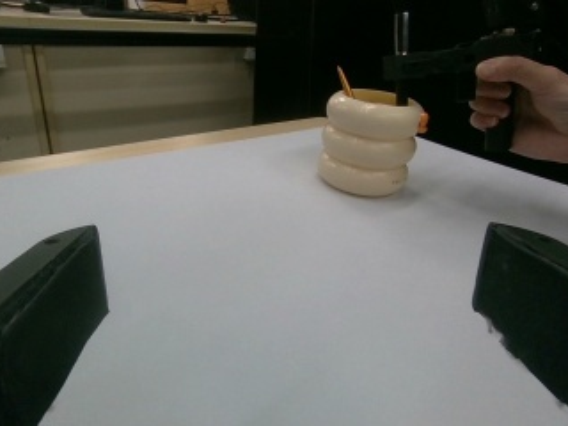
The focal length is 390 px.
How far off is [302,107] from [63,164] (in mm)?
1290

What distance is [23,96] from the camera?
1231 millimetres

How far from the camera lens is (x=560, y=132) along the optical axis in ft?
1.237

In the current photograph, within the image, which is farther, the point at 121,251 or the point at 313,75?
the point at 313,75

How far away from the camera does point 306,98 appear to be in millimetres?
1635

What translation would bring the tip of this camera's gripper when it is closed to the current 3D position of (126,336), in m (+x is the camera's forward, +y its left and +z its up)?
(0.104, 0.092, -0.065)

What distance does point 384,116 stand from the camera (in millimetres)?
384

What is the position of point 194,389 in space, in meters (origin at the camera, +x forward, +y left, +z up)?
(0.196, 0.047, -0.092)

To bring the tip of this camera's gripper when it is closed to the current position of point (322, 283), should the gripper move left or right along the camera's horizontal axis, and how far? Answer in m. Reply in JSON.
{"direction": "right", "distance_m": 0.028}

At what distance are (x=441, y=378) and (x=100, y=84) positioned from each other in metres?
1.539

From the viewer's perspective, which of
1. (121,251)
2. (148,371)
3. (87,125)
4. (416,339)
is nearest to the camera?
(148,371)

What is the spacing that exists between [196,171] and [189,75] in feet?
4.551

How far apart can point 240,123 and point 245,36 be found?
26.84 inches

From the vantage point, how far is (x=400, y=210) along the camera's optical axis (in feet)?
1.360

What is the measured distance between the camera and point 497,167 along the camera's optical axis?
0.574 meters

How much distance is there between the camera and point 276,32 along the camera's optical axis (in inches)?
55.26

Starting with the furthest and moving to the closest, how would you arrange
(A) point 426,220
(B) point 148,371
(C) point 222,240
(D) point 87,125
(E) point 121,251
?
(D) point 87,125 > (A) point 426,220 > (C) point 222,240 > (E) point 121,251 > (B) point 148,371

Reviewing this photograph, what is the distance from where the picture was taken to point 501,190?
497 millimetres

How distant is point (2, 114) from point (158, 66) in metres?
0.610

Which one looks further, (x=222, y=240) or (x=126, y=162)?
(x=126, y=162)

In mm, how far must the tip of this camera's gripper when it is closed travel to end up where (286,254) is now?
203

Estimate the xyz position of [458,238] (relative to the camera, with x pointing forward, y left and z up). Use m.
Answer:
(0.376, -0.163, -0.024)

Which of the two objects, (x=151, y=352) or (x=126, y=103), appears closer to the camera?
(x=151, y=352)

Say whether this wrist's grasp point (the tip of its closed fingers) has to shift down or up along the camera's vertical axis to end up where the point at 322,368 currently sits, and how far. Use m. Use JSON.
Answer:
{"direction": "down", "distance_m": 0.081}

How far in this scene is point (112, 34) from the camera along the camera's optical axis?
40.45 inches

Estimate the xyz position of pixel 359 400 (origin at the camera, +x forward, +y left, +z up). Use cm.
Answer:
(20.6, -3.9, -9.9)

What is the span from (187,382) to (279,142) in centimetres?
41.4
